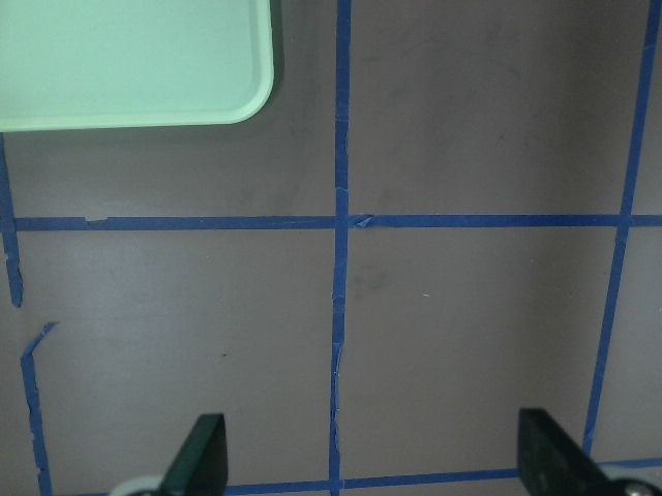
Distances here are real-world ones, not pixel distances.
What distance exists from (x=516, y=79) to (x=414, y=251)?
5.97 inches

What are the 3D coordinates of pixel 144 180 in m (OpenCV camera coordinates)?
(-0.137, -0.051, 0.350)

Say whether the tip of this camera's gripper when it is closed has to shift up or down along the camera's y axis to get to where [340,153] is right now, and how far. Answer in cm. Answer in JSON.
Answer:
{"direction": "up", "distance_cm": 13.0}

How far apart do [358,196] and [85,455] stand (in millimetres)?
312

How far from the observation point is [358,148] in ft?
1.186

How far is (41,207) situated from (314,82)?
0.218 meters

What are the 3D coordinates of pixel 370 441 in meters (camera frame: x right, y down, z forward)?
(0.034, 0.171, 0.427)

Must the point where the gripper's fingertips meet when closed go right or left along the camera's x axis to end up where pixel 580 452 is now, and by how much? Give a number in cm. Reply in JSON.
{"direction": "right", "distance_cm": 4.9}

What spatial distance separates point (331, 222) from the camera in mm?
374

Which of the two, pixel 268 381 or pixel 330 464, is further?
pixel 330 464

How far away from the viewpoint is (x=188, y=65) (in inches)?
13.11

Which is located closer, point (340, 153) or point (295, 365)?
point (340, 153)

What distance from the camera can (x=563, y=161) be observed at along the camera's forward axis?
38.2 cm

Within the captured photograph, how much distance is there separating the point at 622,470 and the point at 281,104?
1.536 feet

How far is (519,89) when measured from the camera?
36.4cm

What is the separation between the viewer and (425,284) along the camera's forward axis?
0.395m

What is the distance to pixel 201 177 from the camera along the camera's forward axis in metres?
0.354

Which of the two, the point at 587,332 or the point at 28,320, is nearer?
the point at 28,320

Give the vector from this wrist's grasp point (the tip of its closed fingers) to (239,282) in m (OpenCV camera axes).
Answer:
(-0.085, -0.032, 0.217)

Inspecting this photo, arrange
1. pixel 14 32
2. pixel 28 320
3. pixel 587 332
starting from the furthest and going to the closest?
pixel 587 332 → pixel 28 320 → pixel 14 32

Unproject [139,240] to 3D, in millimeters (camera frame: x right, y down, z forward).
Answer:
(-145, -7, 361)

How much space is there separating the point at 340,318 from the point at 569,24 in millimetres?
284

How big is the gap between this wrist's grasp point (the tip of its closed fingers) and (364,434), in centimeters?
28.5

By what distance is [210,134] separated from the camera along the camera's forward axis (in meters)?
0.348

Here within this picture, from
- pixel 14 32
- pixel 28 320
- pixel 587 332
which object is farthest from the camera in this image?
pixel 587 332

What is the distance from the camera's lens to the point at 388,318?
15.72 inches

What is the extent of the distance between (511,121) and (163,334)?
1.045 feet
